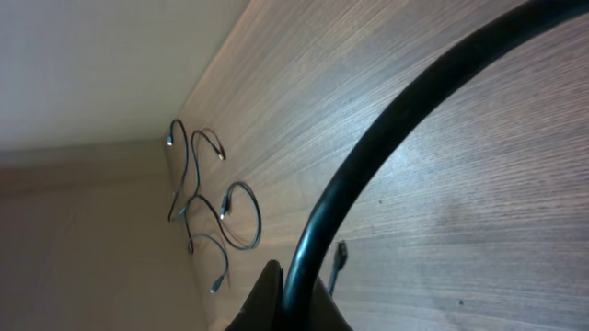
Depth of point 91,228 from the viewer? Use inches. Leave out the unit. 31.6
Given 11 inches, is point 53,112 nearer the camera than that? (Y/N) N.
Could you check if point 322,36 is closer to the camera than 8.4 inches? (Y/N) N.
How far from the camera would you say point 535,296 is? Use inches. Leave out the unit. 8.9
Which lies at a shorter distance from the camera: point 511,207 or point 294,60? point 511,207
Can you tell how far point 354,215 is from the camera? Use inches. Leave out the unit. 14.1
